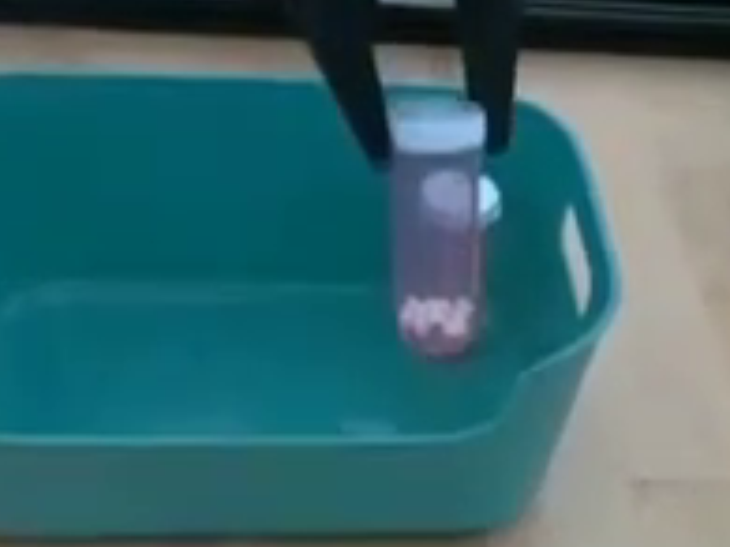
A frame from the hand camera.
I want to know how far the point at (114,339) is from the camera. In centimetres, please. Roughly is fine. 42
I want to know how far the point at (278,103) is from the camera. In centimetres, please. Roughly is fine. 41
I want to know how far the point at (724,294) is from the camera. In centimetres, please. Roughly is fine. 45
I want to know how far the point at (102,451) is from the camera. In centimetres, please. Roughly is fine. 32
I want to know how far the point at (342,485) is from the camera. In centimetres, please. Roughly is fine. 32
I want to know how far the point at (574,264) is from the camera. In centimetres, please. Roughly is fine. 40
